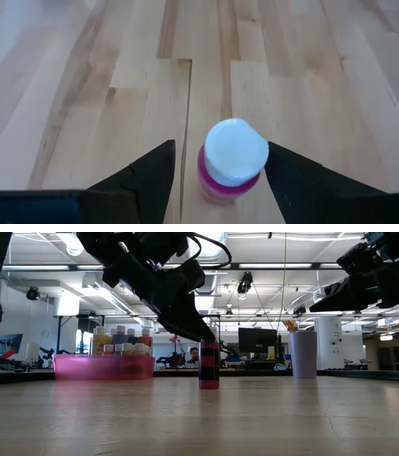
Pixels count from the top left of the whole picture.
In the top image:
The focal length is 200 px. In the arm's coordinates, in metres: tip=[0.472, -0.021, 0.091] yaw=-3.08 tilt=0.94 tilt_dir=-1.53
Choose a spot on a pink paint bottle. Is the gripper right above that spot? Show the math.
Pink paint bottle: at (228, 163)
Going straight down, the gripper lands at: (220, 148)
Offset right in the image ≈ 0.001 m
Offset up in the image ≈ -0.016 m
Image right, in the arm's axes = (cos(yaw), sin(yaw)) = (cos(-3.08), sin(-3.08)) = (-0.998, -0.062)
Image up, in the arm's axes = (-sin(yaw), cos(yaw)) = (0.062, -0.998)
Move = offset right × image right + offset up × image up = 0.001 × (-0.998, -0.062) + (-0.016) × (0.062, -0.998) = (-0.002, 0.016) m
New position = tip + move = (0.472, -0.021) + (-0.002, 0.016) = (0.470, -0.005) m
Distance to move = √((-0.002)² + 0.016²) = 0.016 m
Lined up (within 0.02 m)? 0.016 < 0.02, so yes
